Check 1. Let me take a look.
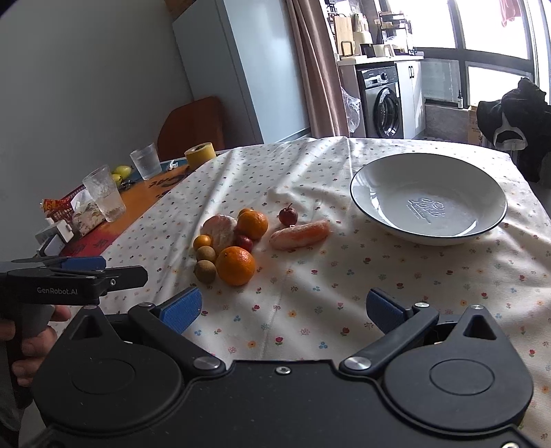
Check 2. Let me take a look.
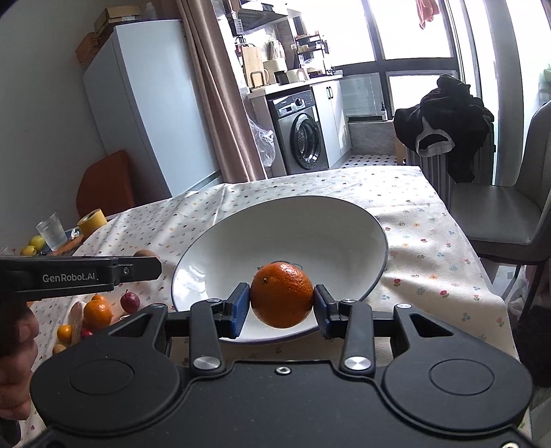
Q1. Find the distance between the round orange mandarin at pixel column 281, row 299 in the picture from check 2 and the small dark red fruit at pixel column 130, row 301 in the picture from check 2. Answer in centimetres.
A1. Approx. 22.3 cm

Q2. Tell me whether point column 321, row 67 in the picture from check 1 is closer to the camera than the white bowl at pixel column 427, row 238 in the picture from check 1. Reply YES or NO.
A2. NO

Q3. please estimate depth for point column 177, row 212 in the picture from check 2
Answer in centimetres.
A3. Approx. 44.7 cm

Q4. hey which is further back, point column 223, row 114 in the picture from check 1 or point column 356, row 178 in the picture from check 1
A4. Point column 223, row 114 in the picture from check 1

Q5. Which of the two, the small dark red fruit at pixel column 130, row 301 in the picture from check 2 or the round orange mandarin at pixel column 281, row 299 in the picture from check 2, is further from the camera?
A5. The small dark red fruit

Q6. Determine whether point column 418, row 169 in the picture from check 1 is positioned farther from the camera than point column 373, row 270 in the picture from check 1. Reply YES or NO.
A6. YES

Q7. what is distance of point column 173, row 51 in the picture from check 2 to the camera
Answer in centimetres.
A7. Approx. 90.2 cm

